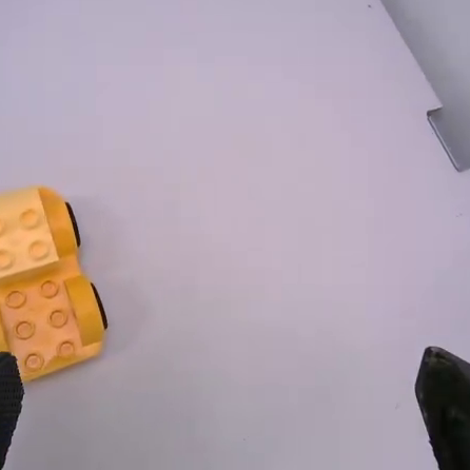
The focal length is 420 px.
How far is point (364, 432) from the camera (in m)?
0.260
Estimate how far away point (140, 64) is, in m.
0.297
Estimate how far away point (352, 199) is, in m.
0.321
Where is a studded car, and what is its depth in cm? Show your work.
Position in the image: (26, 280)
Opposite edges: (4, 193), (49, 373)
Span in pixels = sqrt((49 - 4)**2 + (373 - 193)**2) = 186 px
Actual span ~ 9.0 cm
Distance from the camera = focal length * actual span / span in pixels = 420 * 9.0 / 186 = 20.3 cm
